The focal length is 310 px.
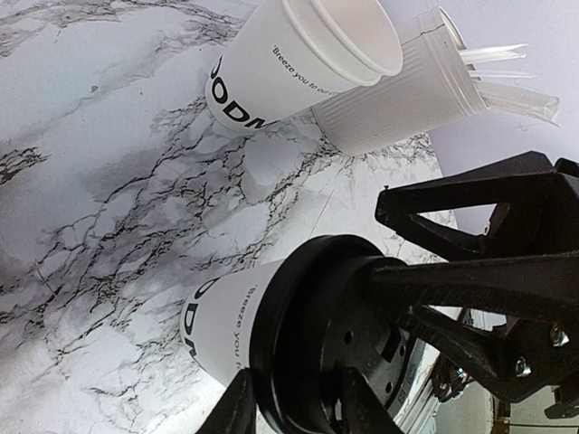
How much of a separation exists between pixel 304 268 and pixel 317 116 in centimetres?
23.4

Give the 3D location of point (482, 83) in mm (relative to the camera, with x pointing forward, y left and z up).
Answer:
(194, -149, 111)

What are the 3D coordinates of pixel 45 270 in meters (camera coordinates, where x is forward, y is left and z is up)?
(0.126, 0.134, -0.026)

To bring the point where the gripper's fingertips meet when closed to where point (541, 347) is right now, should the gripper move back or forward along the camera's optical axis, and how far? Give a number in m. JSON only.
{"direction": "back", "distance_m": 0.021}

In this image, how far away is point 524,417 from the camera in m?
2.105

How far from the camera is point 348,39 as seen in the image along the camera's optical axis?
0.122 meters

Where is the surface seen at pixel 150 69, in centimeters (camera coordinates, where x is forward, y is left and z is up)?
(18.5, 10.4, 11.1)

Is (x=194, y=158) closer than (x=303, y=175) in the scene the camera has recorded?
Yes

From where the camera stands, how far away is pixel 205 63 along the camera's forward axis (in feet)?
0.714

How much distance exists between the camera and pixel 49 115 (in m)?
0.135

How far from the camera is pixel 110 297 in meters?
0.149

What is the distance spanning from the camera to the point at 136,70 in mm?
177

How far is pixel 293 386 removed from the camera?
8.2 cm

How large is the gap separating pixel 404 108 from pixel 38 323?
0.304 meters

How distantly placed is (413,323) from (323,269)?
0.036m

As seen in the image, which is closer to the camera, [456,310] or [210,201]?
[210,201]

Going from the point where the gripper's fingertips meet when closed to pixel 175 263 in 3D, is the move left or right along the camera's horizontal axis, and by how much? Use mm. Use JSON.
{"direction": "left", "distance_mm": 76}

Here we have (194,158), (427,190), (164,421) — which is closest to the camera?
(427,190)

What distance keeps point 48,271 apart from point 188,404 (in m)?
0.117

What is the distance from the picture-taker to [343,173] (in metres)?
0.309

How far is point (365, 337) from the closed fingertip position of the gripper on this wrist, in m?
0.027

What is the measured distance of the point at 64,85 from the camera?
14.2 centimetres

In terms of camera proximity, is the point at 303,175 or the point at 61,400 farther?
the point at 303,175

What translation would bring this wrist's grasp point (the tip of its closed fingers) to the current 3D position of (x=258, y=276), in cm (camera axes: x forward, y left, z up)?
(2.5, 1.5, 3.2)

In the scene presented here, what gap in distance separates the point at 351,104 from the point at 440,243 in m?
0.181

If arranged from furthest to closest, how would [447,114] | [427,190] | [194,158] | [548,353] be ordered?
[447,114] → [194,158] → [427,190] → [548,353]

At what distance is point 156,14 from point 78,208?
0.168m
